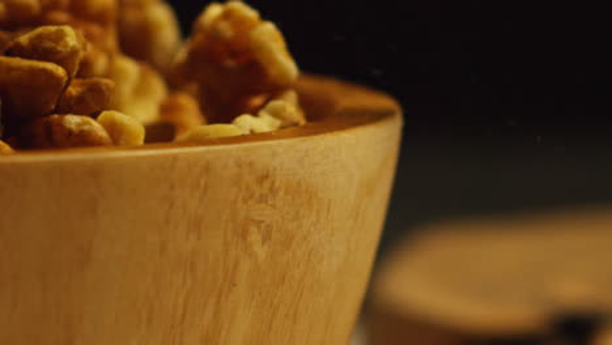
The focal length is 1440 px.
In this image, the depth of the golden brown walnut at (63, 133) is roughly 0.28 m.
